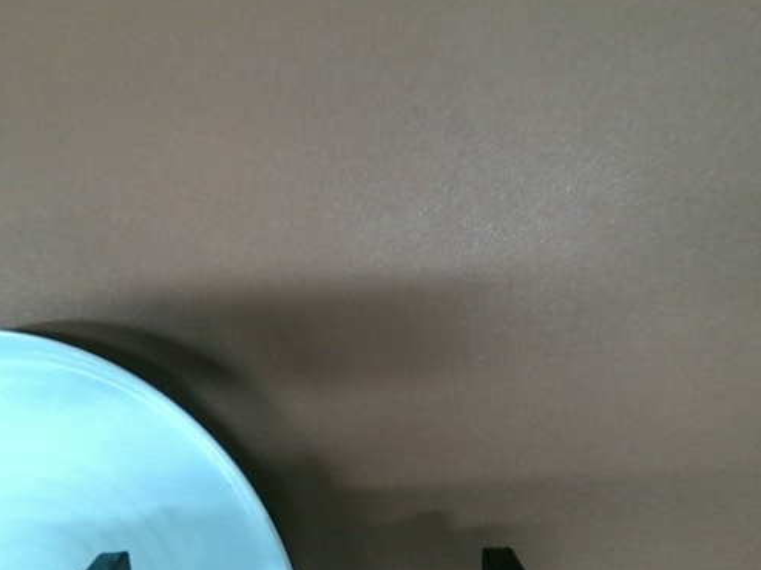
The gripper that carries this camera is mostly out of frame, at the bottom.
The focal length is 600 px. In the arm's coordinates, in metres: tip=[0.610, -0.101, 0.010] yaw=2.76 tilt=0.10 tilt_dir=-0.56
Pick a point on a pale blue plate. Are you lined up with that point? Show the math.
Pale blue plate: at (11, 456)
Where the gripper would land: (315, 536)
Error right in the picture ≈ -0.094 m
Error up in the picture ≈ 0.024 m
Picture right, in the arm's axes = (cos(yaw), sin(yaw)) = (cos(2.76), sin(2.76)) = (-0.928, 0.372)
Picture up, in the arm's axes = (-sin(yaw), cos(yaw)) = (-0.372, -0.928)
Move = error right × picture right + error up × picture up = -0.094 × (-0.928, 0.372) + 0.024 × (-0.372, -0.928) = (0.078, -0.057) m
New position = tip + move = (0.610, -0.101) + (0.078, -0.057) = (0.688, -0.158) m
Length of the move = √(0.078² + (-0.057)²) = 0.097 m
Lined up (within 0.02 m)? 0.097 ≥ 0.02, so no
